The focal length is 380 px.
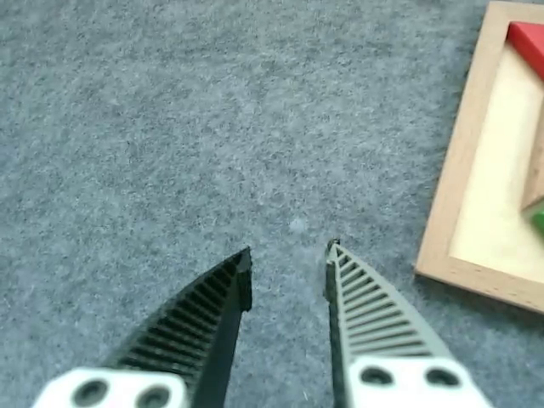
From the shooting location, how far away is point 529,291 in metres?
0.131

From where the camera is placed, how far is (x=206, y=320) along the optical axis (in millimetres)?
98

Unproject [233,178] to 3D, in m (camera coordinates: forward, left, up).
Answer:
(0.182, 0.018, 0.012)

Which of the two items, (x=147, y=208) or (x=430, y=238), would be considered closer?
(x=430, y=238)

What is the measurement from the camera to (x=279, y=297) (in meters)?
0.161

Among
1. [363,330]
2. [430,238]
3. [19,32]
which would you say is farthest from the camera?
[19,32]

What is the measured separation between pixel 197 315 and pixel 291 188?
87 mm

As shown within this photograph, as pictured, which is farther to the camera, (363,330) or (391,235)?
(391,235)

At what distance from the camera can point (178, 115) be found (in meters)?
0.201

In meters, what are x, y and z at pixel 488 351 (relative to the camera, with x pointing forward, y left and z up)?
(0.137, -0.077, -0.052)

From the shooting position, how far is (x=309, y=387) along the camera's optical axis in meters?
0.149

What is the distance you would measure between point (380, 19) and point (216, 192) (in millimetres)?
113

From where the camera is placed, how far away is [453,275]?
0.454 feet

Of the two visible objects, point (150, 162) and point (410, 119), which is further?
point (150, 162)

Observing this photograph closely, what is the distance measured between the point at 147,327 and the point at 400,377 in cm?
5.7

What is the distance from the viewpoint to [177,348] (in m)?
0.087

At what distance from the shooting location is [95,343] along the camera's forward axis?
18.0 centimetres

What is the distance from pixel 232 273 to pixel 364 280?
0.040m

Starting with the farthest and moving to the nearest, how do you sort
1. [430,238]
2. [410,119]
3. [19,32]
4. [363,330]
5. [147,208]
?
[19,32]
[147,208]
[410,119]
[430,238]
[363,330]

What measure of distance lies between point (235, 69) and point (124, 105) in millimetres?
66

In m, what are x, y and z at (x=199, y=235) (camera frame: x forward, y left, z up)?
(0.180, 0.034, -0.015)

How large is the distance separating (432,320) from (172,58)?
7.13 inches

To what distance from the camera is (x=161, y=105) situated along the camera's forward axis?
20.5 centimetres
